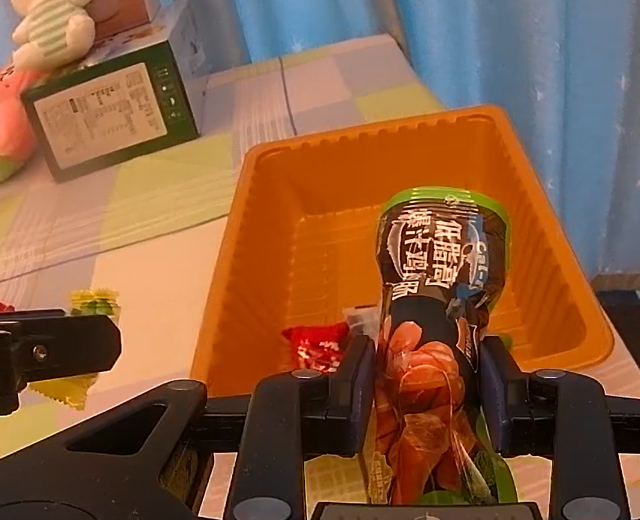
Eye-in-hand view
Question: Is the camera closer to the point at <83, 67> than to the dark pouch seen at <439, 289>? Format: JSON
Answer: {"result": false}

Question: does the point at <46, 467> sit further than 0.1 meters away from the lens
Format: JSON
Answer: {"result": false}

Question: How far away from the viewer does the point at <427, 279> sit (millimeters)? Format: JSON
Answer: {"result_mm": 150}

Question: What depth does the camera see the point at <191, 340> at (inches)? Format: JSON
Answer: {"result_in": 16.1}

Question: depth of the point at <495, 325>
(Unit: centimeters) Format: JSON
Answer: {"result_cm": 34.7}

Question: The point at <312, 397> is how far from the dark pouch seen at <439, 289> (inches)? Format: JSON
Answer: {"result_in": 2.3}

